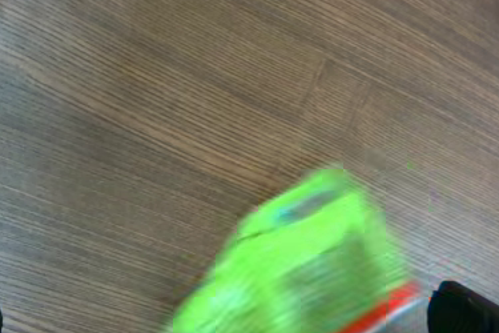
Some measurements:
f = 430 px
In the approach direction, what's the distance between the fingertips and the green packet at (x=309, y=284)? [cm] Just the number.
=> 14.6
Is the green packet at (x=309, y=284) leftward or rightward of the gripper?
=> right
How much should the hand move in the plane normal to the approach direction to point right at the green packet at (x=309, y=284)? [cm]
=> 6.1 to the right, 12.9 down
